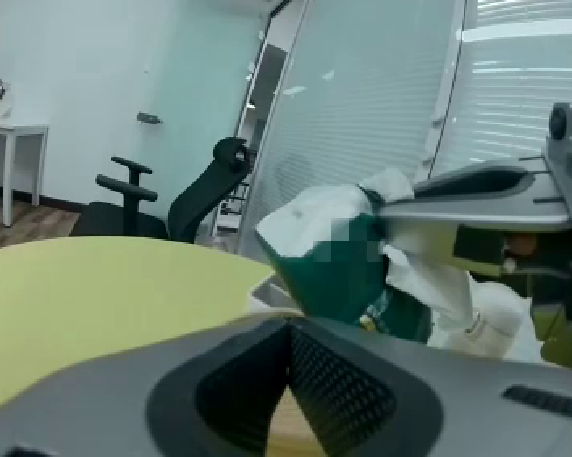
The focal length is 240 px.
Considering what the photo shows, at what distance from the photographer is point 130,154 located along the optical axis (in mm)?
1629

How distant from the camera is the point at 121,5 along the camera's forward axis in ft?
3.808

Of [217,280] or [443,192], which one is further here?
[217,280]

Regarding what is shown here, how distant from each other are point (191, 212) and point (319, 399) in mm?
1058

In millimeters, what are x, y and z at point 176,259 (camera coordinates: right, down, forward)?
(-221, 66, 473)

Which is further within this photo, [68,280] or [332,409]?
[68,280]

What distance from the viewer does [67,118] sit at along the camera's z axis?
133.1 cm

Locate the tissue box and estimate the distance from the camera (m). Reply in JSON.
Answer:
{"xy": [332, 272], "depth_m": 0.129}

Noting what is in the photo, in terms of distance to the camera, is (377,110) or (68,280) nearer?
(68,280)

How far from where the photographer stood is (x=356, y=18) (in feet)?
2.184

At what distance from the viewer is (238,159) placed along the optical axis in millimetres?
1025

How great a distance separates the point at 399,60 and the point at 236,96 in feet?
5.225

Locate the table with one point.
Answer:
(8, 307)

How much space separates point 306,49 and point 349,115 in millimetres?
573

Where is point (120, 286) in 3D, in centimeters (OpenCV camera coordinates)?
(-25.5, 9.6, 33.5)

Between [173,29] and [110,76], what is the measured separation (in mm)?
600

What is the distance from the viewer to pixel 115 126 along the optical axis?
1509 mm

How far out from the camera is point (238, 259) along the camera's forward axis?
22.23 inches

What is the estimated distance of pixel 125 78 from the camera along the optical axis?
140.2cm
